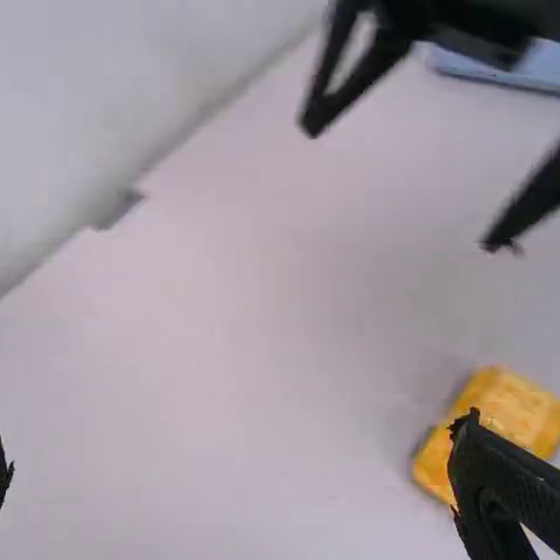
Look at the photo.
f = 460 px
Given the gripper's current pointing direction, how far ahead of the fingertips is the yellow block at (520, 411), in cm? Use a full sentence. Depth-wise, along the approach, the yellow block at (520, 411) lies in front of the fingers by 13.7 centimetres.
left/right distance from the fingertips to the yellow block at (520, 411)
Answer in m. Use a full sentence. Lining my fingers up with the yellow block at (520, 411) takes a sideways move of 0.175 metres right.
